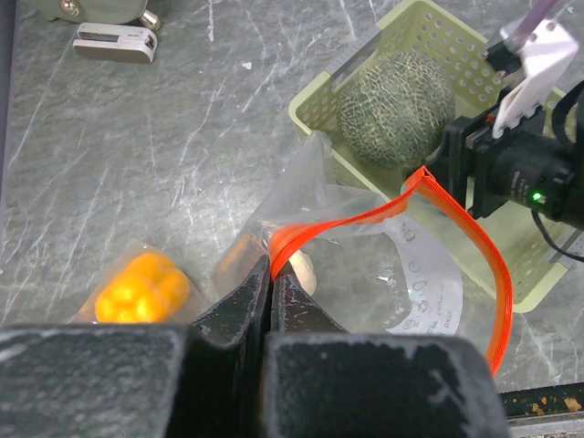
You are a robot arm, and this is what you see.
How far is it from the surface at (386, 109) over to the surface at (294, 278)?
Answer: ~9.8in
Distance from camera to the surface at (529, 313) minus distance to the surface at (386, 109): what is it?
Answer: ~2.4in
Please compute the straight-line distance between the surface at (529, 313) and the surface at (141, 209).
Answer: ~17.9in
